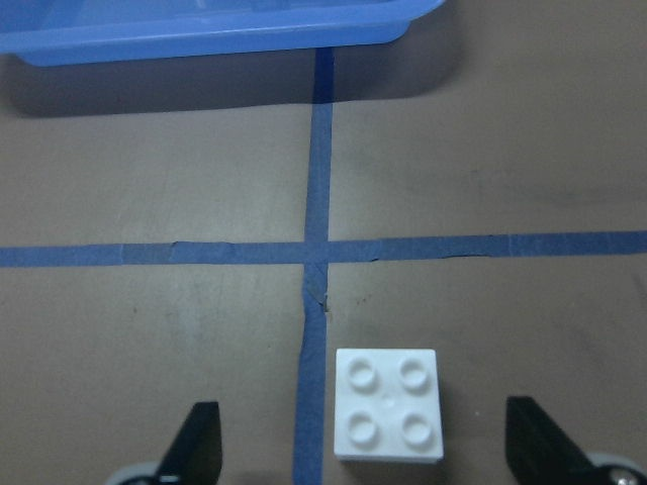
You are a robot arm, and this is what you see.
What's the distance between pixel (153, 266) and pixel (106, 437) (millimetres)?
68 millimetres
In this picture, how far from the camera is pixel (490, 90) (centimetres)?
22.4 centimetres
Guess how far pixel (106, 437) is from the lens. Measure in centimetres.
16.8 centimetres
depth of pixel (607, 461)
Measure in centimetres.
14.6 centimetres
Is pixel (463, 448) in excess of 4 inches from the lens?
yes
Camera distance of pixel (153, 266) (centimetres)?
19.9 centimetres
